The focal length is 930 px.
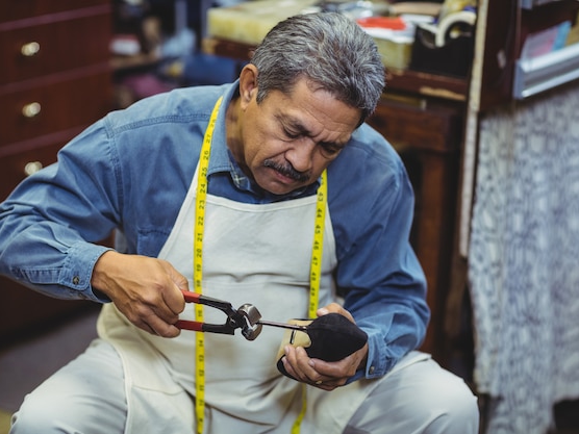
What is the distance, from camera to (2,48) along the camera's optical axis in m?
2.90

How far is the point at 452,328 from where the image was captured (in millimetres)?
2535

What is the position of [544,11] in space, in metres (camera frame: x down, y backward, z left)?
(-0.53, -2.40, -0.66)

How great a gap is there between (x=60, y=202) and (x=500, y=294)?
1262 mm

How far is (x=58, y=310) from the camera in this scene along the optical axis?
133 inches

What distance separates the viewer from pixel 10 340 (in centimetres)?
330

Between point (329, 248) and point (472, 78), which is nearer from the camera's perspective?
point (329, 248)

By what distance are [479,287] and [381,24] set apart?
0.77 metres

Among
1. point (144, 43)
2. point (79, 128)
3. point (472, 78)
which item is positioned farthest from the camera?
point (144, 43)

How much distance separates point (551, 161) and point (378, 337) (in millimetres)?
1007

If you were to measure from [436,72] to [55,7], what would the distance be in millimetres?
1340

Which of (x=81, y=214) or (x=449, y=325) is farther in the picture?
(x=449, y=325)

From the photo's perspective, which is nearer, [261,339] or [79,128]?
[261,339]

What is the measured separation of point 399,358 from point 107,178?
0.67m

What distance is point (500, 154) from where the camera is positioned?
2.42m

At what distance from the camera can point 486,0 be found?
2226 mm

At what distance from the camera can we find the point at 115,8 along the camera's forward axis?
4.29 metres

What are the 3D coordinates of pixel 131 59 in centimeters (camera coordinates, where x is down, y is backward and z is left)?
(-71, -418, 71)

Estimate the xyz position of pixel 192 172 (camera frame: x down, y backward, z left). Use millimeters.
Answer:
(-88, -1831, 191)

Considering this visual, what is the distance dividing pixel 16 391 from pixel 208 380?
51.5 inches

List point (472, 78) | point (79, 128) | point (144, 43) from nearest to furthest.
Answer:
point (472, 78) < point (79, 128) < point (144, 43)

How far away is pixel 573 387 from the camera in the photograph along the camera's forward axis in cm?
282

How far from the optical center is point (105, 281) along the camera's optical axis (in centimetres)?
161
